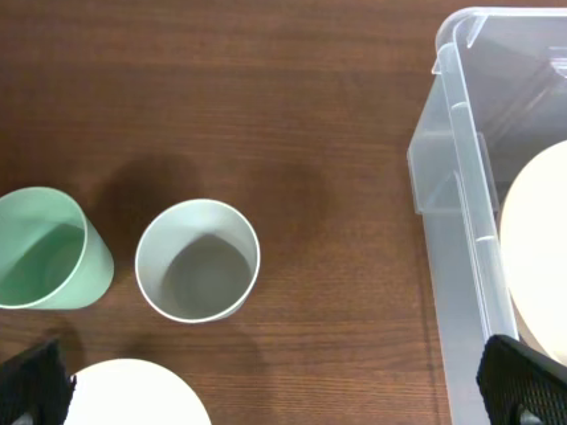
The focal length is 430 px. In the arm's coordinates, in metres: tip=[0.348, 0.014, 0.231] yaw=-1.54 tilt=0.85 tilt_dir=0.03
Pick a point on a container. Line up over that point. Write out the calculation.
Container: pixel (553, 76)
Spot straight below the gripper: (275, 378)
Offset right in the image ≈ 0.198 m
Offset up in the image ≈ 0.206 m
Image right, in the arm's axes = (cos(yaw), sin(yaw)) = (cos(-1.54), sin(-1.54)) = (0.031, -1.000)
Image up, in the arm's axes = (-sin(yaw), cos(yaw)) = (1.000, 0.031)
Move = offset right * image right + offset up * image up = 0.198 * (0.031, -1.000) + 0.206 * (1.000, 0.031) = (0.212, -0.192) m
New position = tip + move = (0.348, 0.014) + (0.212, -0.192) = (0.560, -0.178) m
Length of the move = sqrt(0.212^2 + (-0.192)^2) = 0.286 m
Lined up already (within 0.02 m)? 0.286 >= 0.02, so no
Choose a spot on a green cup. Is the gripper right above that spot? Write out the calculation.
Green cup: pixel (37, 260)
Spot straight below the gripper: (275, 378)
Offset right in the image ≈ -0.184 m
Offset up in the image ≈ 0.082 m
Image right, in the arm's axes = (cos(yaw), sin(yaw)) = (cos(-1.54), sin(-1.54)) = (0.031, -1.000)
Image up, in the arm's axes = (-sin(yaw), cos(yaw)) = (1.000, 0.031)
Move = offset right * image right + offset up * image up = -0.184 * (0.031, -1.000) + 0.082 * (1.000, 0.031) = (0.076, 0.187) m
New position = tip + move = (0.348, 0.014) + (0.076, 0.187) = (0.424, 0.201) m
Length of the move = sqrt(0.076^2 + 0.187^2) = 0.202 m
Lined up (within 0.02 m)? 0.202 >= 0.02, so no
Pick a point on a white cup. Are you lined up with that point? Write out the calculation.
White cup: pixel (196, 262)
Spot straight below the gripper: (275, 378)
Offset right in the image ≈ -0.064 m
Offset up in the image ≈ 0.087 m
Image right, in the arm's axes = (cos(yaw), sin(yaw)) = (cos(-1.54), sin(-1.54)) = (0.031, -1.000)
Image up, in the arm's axes = (-sin(yaw), cos(yaw)) = (1.000, 0.031)
Move = offset right * image right + offset up * image up = -0.064 * (0.031, -1.000) + 0.087 * (1.000, 0.031) = (0.085, 0.067) m
New position = tip + move = (0.348, 0.014) + (0.085, 0.067) = (0.433, 0.081) m
Length of the move = sqrt(0.085^2 + 0.067^2) = 0.108 m
Lined up (within 0.02 m)? 0.108 >= 0.02, so no
